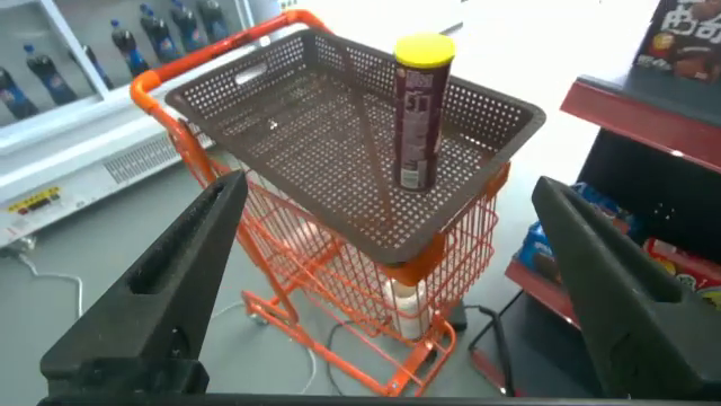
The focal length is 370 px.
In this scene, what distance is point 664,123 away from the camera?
385mm

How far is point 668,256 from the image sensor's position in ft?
2.06

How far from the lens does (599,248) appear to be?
9.2 centimetres

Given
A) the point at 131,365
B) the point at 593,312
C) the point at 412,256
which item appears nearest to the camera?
the point at 131,365

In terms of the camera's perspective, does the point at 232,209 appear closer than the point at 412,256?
Yes

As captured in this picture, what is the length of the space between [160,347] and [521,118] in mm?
511

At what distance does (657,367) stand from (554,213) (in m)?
0.05

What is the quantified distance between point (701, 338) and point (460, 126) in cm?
52.5

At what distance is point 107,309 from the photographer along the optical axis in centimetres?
7.5

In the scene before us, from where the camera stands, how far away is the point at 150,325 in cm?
7.1

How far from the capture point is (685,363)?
6.6 centimetres

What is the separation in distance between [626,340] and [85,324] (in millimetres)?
114

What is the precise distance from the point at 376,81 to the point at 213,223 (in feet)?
1.86

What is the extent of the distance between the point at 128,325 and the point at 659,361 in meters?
0.10

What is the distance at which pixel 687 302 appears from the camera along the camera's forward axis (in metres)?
0.08

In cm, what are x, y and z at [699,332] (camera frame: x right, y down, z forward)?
(6.6, 2.4, 7.1)

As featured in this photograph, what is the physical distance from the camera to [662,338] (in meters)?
0.07

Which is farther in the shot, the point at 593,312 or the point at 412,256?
the point at 412,256

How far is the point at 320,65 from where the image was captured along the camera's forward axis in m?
0.68

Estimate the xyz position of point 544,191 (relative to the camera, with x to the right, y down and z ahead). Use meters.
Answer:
(0.060, -0.005, 0.119)

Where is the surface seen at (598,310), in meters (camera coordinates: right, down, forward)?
(0.059, 0.025, 0.090)

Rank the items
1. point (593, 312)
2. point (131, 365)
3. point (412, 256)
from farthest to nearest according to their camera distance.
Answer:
point (412, 256) → point (593, 312) → point (131, 365)
